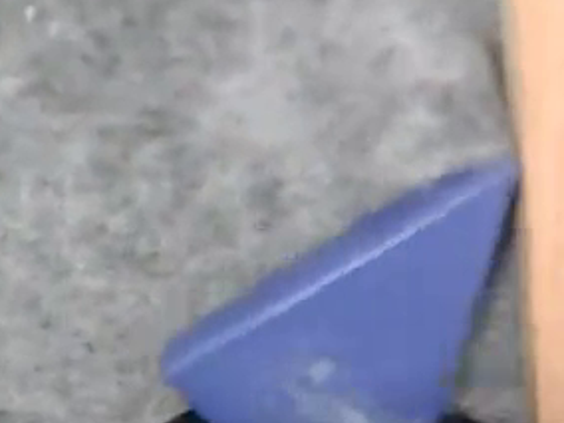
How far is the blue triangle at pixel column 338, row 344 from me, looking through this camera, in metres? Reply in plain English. That's 0.110 metres.
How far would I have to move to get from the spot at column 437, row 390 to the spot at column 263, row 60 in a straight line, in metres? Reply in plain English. Roughly 0.047 metres.
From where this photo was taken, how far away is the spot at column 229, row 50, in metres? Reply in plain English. Close to 0.097 metres.
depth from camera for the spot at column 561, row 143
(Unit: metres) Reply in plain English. 0.099 metres.
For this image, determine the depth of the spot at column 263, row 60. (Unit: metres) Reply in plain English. The camera is 0.097 metres from the spot at column 263, row 60.
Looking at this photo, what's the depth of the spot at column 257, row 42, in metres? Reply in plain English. 0.097 metres.
